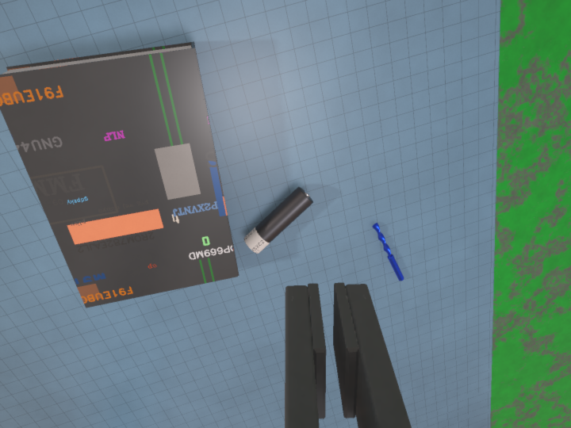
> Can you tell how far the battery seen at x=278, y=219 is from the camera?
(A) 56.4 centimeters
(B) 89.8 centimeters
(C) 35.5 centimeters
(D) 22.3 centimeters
C
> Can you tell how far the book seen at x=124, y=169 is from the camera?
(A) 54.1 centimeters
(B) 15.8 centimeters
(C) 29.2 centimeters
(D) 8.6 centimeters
C
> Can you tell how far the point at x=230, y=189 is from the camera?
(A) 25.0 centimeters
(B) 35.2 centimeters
B
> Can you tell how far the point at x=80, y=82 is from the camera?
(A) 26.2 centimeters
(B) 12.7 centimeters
A
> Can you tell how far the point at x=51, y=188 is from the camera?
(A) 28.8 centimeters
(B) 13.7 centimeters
A
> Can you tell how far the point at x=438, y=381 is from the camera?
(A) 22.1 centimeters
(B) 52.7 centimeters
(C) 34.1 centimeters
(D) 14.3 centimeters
B
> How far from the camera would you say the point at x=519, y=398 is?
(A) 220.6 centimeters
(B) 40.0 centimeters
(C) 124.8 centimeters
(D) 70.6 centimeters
A
